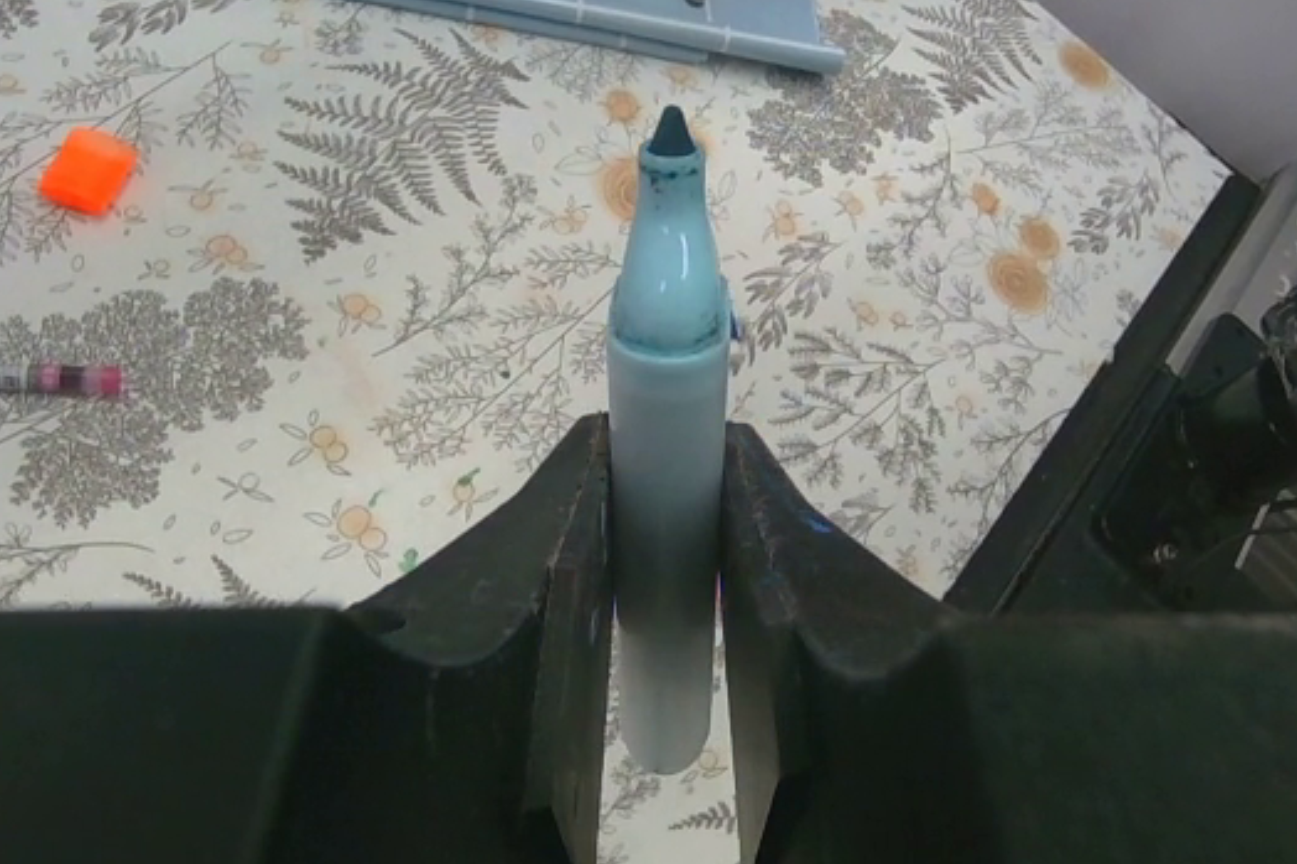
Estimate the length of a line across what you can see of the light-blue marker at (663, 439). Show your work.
True size ≈ 1.4 cm
Edges: (610, 439), (723, 439)
Apparent size = 723 - 610 = 113 px
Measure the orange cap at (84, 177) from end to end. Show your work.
True size ≈ 3.3 cm
Edges: (69, 207), (106, 134)
Apparent size = √((106 - 69)² + (207 - 134)²) = 82 px
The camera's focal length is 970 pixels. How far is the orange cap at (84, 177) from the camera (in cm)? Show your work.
Distance = focal length · true size / apparent size = 970 · 3.3 / 82 = 39.0 cm
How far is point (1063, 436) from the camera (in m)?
0.500
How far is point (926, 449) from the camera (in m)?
0.468
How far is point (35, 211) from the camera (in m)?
0.385
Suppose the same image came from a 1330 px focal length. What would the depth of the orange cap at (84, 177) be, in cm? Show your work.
Distance = focal length · true size / apparent size = 1330 · 3.3 / 82 = 53.5 cm
